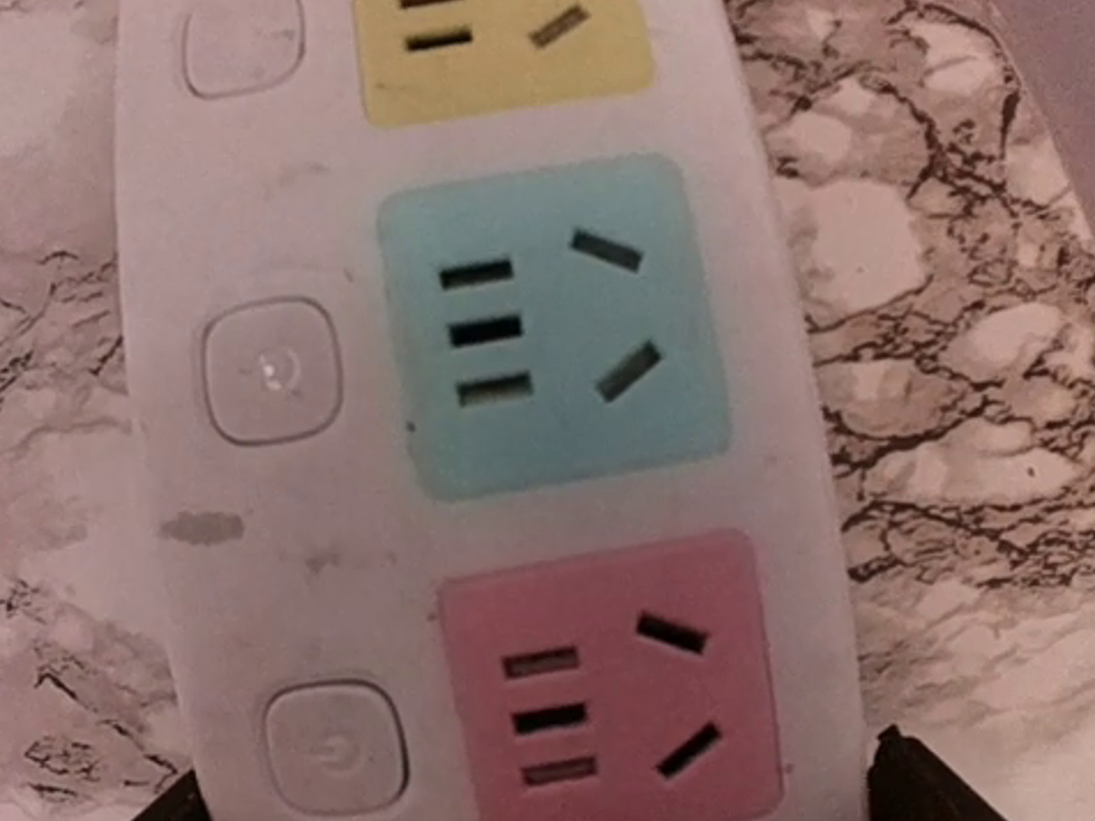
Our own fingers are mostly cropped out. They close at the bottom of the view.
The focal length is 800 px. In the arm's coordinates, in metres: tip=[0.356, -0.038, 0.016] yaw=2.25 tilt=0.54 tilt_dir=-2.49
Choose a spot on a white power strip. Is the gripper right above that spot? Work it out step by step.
White power strip: at (471, 372)
Spot straight below the gripper: (536, 817)
Gap right in the picture ≈ -0.006 m
Gap up in the picture ≈ 0.054 m
Picture right, in the arm's axes = (cos(yaw), sin(yaw)) = (cos(2.25), sin(2.25)) = (-0.628, 0.778)
Picture up, in the arm's axes = (-sin(yaw), cos(yaw)) = (-0.778, -0.628)
Move = gap right * picture right + gap up * picture up = -0.006 * (-0.628, 0.778) + 0.054 * (-0.778, -0.628) = (-0.038, -0.039) m
Target = tip + move = (0.356, -0.038) + (-0.038, -0.039) = (0.318, -0.077) m
Distance to move = sqrt((-0.038)^2 + (-0.039)^2) = 0.054 m
Lined up (within 0.02 m)? 0.054 >= 0.02, so no
